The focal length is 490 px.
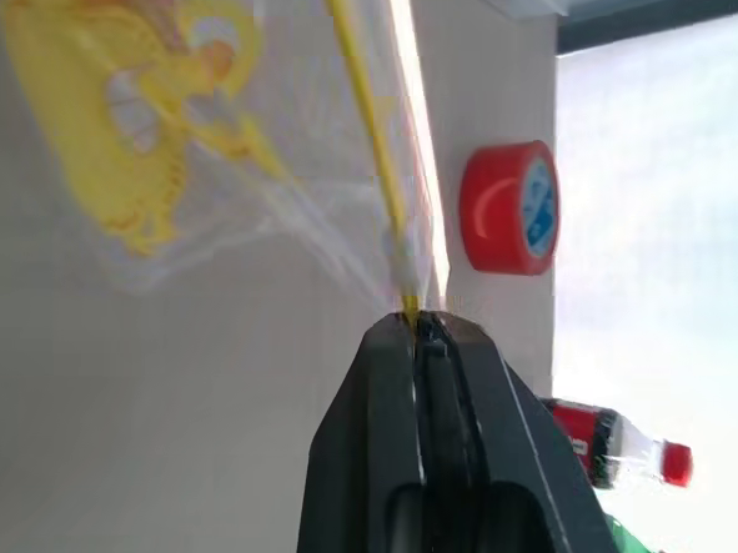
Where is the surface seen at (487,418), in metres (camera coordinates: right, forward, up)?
(0.015, 0.062, -0.018)

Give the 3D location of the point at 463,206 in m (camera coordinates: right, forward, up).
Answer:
(0.080, 0.413, 0.059)

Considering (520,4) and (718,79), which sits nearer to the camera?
(520,4)

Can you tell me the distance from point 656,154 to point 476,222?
0.488 m

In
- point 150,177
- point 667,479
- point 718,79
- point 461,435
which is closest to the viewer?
point 461,435

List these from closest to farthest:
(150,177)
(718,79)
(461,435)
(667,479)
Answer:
(461,435) < (150,177) < (667,479) < (718,79)

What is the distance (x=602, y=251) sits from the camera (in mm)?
777

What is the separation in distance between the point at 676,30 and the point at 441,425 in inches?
34.25

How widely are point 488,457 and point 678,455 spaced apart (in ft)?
1.278

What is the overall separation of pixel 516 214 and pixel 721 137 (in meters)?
0.488

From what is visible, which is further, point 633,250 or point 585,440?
point 633,250

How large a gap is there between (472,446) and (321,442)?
0.020 m

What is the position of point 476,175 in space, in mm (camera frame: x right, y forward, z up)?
(92, 419, 87)

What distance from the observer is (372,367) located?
0.071m

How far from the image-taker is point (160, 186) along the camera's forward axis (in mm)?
191

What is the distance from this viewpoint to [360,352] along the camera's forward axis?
77 mm

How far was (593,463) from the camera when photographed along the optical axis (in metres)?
0.386

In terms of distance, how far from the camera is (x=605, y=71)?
30.16 inches

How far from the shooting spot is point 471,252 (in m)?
0.424

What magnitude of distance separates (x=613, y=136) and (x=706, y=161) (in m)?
0.132

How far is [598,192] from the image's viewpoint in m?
0.777

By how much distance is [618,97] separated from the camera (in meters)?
0.756
